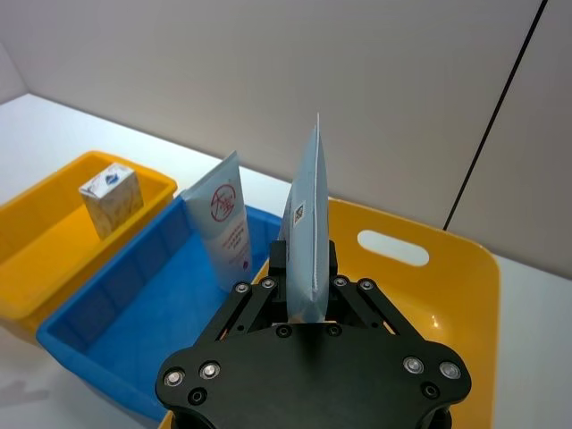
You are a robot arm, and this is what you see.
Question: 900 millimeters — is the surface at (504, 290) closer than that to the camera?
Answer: Yes

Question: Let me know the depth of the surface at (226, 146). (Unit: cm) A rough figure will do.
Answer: 60 centimeters or so.

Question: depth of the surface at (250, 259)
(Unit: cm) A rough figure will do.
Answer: Approximately 42 centimeters.

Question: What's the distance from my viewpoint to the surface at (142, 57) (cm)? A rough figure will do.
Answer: Maybe 54 centimeters.

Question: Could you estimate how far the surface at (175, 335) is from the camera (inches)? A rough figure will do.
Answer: Looks like 15 inches.

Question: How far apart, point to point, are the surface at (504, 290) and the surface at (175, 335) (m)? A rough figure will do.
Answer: The distance is about 0.38 meters.

